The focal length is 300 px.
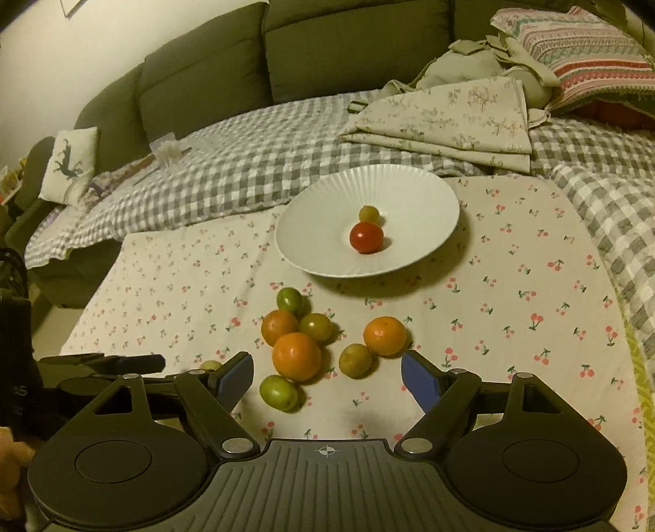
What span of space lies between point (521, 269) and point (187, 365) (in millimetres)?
369

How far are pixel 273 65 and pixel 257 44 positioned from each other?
0.107 metres

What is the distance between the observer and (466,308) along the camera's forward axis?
0.264 metres

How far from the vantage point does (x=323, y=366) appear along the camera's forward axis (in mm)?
266

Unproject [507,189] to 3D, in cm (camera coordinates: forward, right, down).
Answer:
(33.1, 23.0, -12.1)

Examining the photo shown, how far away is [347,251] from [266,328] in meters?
0.131

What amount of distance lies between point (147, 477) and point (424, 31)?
949mm

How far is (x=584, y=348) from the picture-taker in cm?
18.6

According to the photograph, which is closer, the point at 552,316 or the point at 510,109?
the point at 552,316

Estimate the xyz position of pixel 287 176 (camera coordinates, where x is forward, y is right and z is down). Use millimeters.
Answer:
(457, -64, -167)

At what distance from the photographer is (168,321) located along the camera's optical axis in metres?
0.367

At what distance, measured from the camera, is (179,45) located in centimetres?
78.9

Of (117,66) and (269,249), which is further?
(117,66)

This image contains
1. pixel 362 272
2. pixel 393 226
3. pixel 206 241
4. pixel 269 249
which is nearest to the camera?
pixel 362 272

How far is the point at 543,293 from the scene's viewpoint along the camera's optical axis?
23.6 cm

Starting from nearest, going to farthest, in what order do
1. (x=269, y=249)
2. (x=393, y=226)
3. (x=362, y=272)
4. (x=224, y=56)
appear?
(x=362, y=272), (x=393, y=226), (x=269, y=249), (x=224, y=56)

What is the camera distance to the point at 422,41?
60.3 centimetres

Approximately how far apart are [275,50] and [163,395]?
1.027 meters

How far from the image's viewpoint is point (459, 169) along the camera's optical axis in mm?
369

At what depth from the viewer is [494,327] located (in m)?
0.241

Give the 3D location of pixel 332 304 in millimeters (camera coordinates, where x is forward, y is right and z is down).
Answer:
(313, 3, 22)

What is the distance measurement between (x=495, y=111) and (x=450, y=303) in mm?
372

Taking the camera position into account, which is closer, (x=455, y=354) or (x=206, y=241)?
(x=455, y=354)
